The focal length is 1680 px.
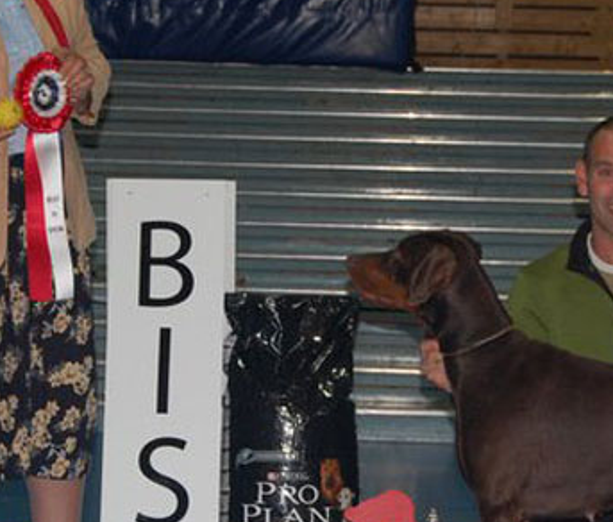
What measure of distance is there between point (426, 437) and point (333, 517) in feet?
11.0

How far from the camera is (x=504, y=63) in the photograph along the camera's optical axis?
9095mm

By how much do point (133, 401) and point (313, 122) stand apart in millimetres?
4775

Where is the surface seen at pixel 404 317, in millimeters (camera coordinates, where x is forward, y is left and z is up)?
(8099, -474, -271)

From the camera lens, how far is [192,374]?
424 centimetres

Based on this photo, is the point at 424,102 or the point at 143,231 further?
the point at 424,102

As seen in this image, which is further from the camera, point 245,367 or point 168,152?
point 168,152

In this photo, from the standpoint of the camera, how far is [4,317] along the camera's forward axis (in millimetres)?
3766

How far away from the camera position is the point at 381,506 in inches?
162

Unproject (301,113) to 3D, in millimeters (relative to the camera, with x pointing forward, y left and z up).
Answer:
(8876, 28, 777)

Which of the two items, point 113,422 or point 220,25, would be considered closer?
point 113,422

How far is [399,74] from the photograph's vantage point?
29.3 ft

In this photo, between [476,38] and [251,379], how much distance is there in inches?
195

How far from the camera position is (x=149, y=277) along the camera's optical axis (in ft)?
13.9

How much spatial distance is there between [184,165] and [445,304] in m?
5.30

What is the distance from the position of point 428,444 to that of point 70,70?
170 inches

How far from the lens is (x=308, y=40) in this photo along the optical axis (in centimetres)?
881

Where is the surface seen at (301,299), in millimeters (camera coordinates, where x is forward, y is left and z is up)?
(4536, 14, -104)

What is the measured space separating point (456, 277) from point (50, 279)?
2.97ft

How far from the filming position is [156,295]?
4.25 m

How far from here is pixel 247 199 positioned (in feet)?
28.6
